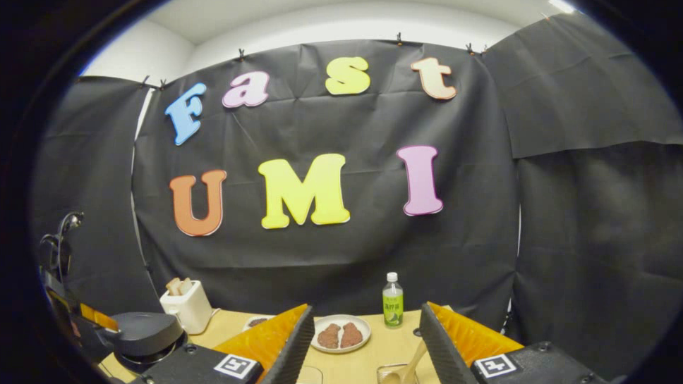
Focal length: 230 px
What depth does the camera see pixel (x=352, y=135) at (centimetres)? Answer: 91.7 cm.
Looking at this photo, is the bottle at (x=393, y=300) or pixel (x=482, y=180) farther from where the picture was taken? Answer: Pixel (x=482, y=180).
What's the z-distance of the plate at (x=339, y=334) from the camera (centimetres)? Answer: 55.8 cm.
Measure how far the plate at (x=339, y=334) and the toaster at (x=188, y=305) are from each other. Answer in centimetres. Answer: 51.7 cm.
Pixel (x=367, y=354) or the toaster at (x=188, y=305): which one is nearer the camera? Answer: Pixel (x=367, y=354).
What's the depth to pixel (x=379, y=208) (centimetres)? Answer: 86.5 cm.
